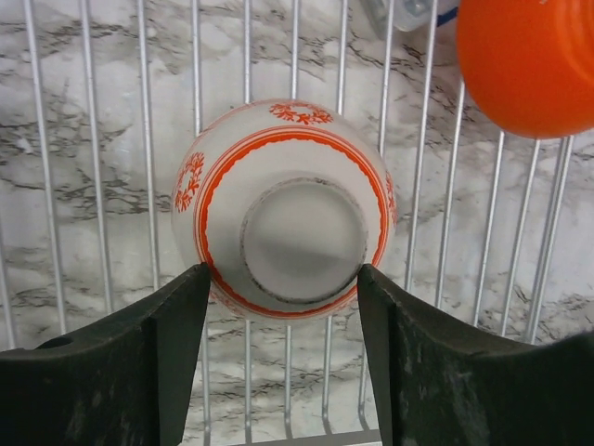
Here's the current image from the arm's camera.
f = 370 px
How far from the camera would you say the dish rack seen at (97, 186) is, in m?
0.214

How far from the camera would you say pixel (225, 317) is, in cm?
24.6

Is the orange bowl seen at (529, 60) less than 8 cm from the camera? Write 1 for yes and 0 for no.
0

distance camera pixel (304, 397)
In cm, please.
27.0

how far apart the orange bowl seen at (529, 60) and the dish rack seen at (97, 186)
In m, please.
0.235

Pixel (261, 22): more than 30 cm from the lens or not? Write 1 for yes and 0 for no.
0

